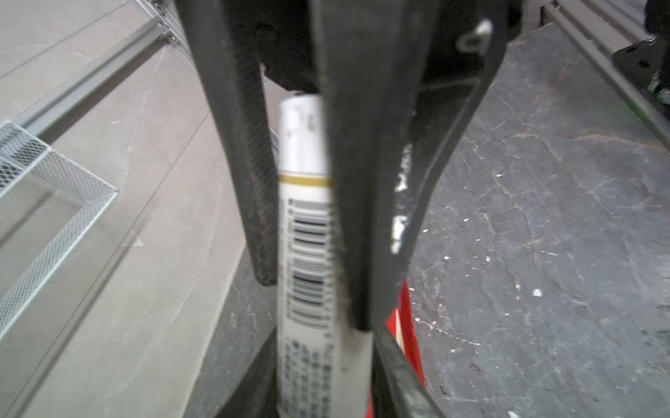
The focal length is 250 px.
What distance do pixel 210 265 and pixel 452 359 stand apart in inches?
20.28

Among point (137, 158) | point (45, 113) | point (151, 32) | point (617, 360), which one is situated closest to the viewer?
point (617, 360)

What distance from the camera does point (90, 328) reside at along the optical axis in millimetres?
395

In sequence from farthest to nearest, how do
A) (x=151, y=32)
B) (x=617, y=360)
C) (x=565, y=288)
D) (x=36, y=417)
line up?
(x=151, y=32), (x=36, y=417), (x=565, y=288), (x=617, y=360)

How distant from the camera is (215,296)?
0.572 metres

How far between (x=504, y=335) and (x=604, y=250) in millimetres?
128

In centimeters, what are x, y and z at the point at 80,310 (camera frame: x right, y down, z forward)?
(-40.4, 15.1, 39.0)

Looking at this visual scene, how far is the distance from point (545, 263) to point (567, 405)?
0.399ft

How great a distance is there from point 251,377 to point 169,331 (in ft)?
1.776

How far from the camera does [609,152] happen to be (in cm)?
30.3

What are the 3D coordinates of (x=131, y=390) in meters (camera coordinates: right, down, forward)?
(-0.344, 0.286, 0.424)

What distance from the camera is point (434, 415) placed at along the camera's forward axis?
6.3 cm

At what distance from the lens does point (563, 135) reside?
0.343m

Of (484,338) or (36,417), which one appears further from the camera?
(36,417)

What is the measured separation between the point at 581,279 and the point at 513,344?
3.63 inches

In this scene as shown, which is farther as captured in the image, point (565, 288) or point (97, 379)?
point (97, 379)

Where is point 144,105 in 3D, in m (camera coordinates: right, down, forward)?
(-0.418, -0.212, 0.523)

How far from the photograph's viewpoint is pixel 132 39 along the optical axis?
0.503m

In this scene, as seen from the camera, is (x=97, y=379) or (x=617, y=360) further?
(x=97, y=379)

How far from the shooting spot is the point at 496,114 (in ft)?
1.380

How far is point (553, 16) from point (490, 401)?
0.611 meters

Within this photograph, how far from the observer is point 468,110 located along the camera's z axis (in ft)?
0.210

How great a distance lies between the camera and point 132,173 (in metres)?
0.482
